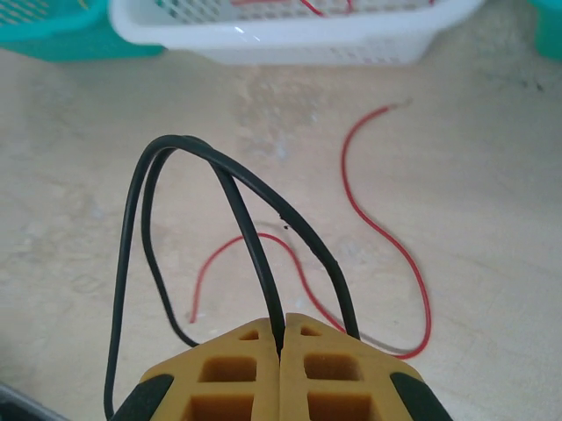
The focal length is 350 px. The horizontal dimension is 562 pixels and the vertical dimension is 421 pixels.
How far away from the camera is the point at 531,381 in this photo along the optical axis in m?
0.22

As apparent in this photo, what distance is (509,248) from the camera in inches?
9.37

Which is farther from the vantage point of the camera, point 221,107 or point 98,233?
point 98,233

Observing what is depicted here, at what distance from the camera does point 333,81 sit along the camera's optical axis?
0.30m

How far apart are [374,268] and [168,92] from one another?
28.0 cm

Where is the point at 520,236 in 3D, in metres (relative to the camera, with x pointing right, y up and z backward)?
(0.167, -0.019, -0.237)

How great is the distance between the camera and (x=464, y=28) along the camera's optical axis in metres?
0.27

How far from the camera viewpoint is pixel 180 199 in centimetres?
34.5

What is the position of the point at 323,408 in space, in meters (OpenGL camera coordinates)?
(0.008, -0.035, -0.060)

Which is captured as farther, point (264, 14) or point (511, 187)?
point (264, 14)

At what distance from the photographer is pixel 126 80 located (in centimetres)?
39.9

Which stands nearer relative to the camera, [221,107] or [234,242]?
[234,242]

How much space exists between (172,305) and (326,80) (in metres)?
0.25

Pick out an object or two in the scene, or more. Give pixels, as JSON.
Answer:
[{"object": "black cable", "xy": [181, 146]}, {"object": "red cable", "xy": [386, 237]}]

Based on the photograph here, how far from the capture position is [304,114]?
1.017 ft

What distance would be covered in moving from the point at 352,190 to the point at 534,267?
0.444ft

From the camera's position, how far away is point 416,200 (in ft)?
0.87

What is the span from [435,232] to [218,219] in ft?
0.61
